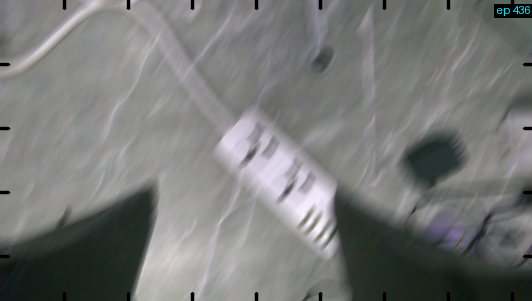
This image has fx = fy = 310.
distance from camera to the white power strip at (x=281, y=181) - 292 mm
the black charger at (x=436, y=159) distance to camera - 309 mm
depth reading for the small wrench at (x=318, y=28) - 312 mm
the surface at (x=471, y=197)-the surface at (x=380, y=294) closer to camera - the surface at (x=380, y=294)
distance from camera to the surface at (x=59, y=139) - 301 mm
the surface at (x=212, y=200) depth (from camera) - 318 mm
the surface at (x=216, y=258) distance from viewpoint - 321 mm
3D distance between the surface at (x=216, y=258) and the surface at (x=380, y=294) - 257 mm
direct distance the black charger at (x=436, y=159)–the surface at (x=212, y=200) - 229 mm
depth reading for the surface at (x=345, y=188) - 329 mm
